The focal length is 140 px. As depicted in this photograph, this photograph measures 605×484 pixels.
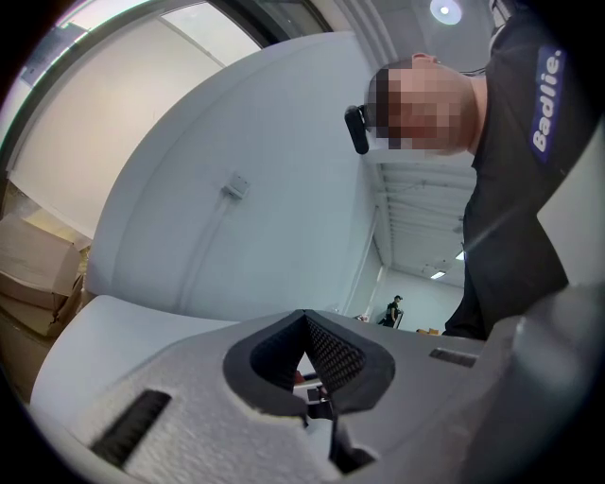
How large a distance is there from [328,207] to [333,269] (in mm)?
599

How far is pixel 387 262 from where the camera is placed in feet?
13.454

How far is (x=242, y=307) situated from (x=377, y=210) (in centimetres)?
219.5

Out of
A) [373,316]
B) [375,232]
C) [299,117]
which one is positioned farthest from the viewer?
[373,316]

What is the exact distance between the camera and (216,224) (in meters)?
0.497

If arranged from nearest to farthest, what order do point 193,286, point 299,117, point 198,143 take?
point 198,143
point 193,286
point 299,117

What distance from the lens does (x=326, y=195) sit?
1.004m

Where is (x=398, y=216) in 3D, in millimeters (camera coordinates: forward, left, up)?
(2265, -1701, 450)

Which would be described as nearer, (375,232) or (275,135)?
(275,135)

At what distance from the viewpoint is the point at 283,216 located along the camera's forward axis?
742 mm

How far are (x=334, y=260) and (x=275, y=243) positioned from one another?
0.722m

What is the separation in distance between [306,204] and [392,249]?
11.857 feet

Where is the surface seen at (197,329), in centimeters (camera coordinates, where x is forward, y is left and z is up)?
(34.0, 32.8, -27.4)

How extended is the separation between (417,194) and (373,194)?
2.052 feet

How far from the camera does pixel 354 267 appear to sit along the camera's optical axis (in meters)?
1.822

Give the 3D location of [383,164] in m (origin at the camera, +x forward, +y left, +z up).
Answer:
(1.503, -0.986, 0.953)

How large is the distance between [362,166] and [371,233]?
38.85 inches

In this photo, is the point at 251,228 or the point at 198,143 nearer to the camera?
the point at 198,143

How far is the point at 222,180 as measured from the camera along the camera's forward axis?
18.82 inches

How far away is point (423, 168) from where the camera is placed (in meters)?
1.255

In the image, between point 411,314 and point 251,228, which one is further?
point 411,314

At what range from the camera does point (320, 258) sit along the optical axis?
111.1cm

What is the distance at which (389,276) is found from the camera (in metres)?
4.201
